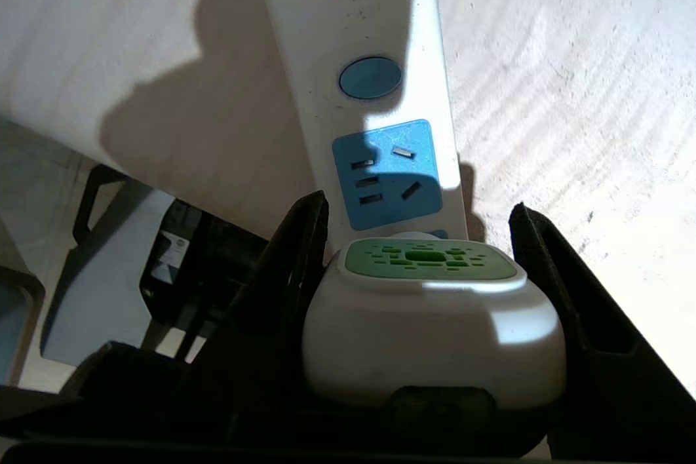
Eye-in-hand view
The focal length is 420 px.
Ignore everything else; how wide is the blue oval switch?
about 0.013 metres
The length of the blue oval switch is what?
about 0.021 metres
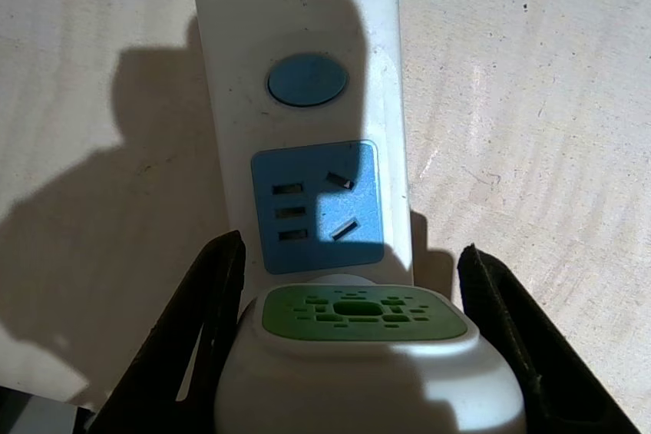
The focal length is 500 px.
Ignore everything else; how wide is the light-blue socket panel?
about 0.031 metres
